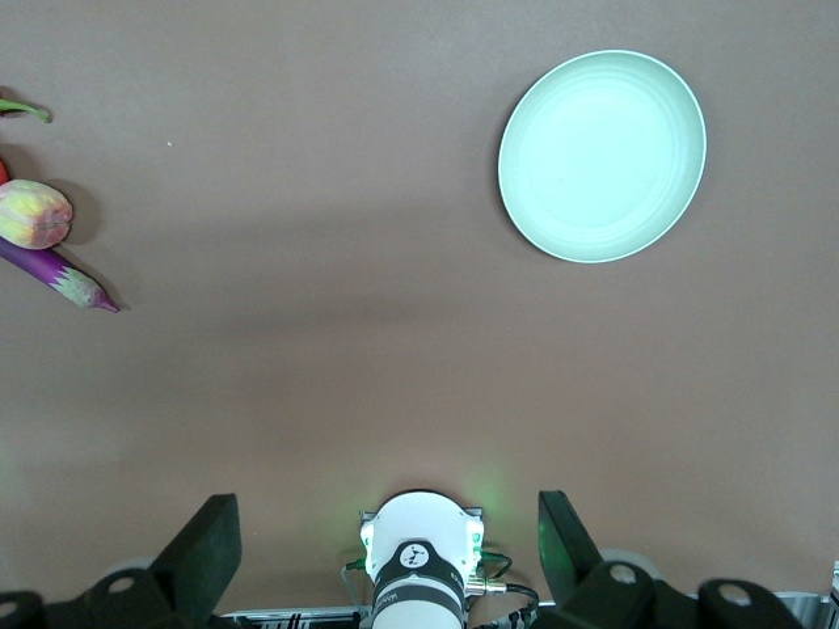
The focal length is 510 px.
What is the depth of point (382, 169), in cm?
58.8
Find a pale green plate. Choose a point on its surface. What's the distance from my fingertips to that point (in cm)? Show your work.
Where the fingertips would meet: at (389, 501), depth ≈ 16.4 cm
Pale green plate: at (601, 160), depth ≈ 57.4 cm
Forward = object depth - fingertip depth = 57.4 - 16.4 = 41.0 cm
Right of the fingertips ≈ 21.3 cm
Down from the fingertips ≈ -23.7 cm
Distance = sqrt(forward^2 + right^2 + down^2) = sqrt(41.0^2 + 21.3^2 + (-23.7)^2) = 51.9 cm
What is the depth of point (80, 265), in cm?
64.1
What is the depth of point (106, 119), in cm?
57.7
